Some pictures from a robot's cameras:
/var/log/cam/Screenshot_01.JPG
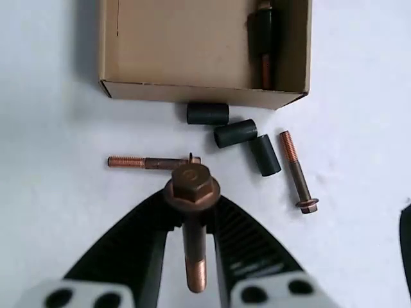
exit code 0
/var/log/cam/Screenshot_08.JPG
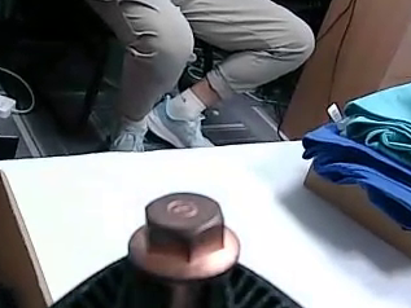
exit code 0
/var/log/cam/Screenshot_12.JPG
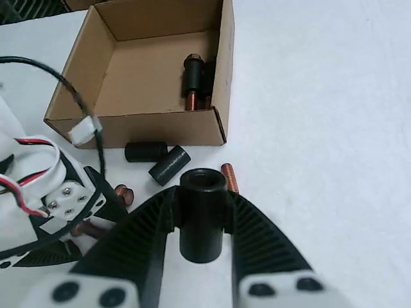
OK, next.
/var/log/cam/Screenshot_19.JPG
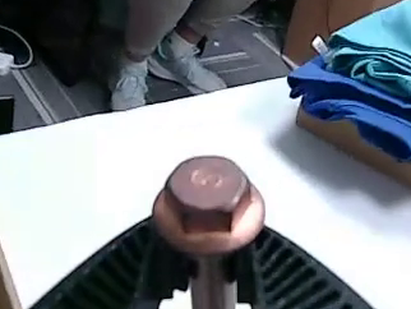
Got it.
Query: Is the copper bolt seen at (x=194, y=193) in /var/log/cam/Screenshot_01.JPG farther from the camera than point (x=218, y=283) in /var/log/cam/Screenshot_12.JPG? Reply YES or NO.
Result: NO
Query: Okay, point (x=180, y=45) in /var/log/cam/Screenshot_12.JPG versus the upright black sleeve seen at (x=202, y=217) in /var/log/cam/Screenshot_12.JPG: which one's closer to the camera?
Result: the upright black sleeve seen at (x=202, y=217) in /var/log/cam/Screenshot_12.JPG
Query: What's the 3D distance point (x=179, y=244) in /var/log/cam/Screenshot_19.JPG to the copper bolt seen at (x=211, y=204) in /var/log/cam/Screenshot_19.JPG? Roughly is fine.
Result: 1cm
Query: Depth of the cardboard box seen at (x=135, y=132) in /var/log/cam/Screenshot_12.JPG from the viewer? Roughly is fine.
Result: 25cm
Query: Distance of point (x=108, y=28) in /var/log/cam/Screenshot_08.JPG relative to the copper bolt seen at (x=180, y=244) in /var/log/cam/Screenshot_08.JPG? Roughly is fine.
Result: 150cm
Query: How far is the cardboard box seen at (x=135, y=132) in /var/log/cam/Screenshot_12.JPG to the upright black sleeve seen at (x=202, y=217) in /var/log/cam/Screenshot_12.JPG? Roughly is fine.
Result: 15cm
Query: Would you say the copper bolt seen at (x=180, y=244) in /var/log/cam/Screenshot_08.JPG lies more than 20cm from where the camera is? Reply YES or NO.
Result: NO
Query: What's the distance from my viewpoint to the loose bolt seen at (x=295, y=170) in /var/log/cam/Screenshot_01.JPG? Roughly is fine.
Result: 26cm
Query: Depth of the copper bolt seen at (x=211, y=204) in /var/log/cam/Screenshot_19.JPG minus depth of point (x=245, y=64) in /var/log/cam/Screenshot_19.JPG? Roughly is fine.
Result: -197cm
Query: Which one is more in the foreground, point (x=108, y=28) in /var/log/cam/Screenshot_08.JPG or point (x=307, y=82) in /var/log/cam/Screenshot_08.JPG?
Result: point (x=108, y=28) in /var/log/cam/Screenshot_08.JPG
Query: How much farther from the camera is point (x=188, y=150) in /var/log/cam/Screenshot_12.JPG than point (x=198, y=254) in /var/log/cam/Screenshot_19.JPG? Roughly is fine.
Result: 14cm
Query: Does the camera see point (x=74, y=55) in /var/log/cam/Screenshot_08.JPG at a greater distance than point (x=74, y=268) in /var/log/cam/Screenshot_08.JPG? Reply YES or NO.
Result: YES
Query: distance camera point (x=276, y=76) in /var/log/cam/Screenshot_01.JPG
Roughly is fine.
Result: 26cm
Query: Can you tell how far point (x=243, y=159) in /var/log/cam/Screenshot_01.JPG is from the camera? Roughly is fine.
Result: 26cm
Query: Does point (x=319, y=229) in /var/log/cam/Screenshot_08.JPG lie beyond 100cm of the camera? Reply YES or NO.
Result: NO
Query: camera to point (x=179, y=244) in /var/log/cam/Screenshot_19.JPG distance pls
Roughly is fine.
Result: 12cm
